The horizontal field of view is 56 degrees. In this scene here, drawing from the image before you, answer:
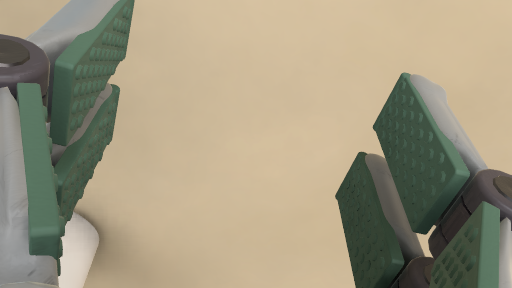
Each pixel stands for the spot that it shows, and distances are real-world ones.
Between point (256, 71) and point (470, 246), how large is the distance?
0.240m

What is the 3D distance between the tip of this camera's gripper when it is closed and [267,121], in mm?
203

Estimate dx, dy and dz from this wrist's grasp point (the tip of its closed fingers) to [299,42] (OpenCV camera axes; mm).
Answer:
(30, -60, 167)

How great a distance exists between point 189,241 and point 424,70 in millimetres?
235

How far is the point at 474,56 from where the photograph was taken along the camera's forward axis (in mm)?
307

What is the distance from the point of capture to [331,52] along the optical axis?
0.307m

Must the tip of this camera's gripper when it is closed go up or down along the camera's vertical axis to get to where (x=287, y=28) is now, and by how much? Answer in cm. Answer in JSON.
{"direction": "up", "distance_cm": 6.8}

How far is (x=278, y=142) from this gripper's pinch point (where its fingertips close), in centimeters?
21.4

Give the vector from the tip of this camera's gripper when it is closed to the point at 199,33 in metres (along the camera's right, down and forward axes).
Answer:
(-0.033, -0.065, 0.164)

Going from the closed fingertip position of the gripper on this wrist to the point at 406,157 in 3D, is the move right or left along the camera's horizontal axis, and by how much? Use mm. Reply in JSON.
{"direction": "right", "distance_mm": 41}

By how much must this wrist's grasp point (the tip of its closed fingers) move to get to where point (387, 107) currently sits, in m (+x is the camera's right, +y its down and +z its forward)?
(0.041, -0.007, 0.005)

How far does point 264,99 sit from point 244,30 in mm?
51

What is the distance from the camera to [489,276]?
7.7cm

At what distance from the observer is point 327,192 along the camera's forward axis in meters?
0.376

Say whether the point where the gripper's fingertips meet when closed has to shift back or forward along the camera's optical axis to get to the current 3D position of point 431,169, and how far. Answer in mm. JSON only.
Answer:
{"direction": "back", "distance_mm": 26}

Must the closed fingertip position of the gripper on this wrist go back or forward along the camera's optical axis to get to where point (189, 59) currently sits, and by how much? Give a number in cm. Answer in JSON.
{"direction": "forward", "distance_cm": 17.5}

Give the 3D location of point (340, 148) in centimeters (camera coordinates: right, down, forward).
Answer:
(6.2, 0.3, 35.1)

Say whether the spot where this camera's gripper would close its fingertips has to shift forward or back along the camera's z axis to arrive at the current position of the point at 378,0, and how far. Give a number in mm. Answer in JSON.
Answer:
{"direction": "forward", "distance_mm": 151}

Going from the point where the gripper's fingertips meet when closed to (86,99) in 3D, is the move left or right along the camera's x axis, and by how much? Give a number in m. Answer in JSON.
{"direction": "left", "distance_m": 0.035}

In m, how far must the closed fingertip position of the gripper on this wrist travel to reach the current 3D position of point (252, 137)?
0.210
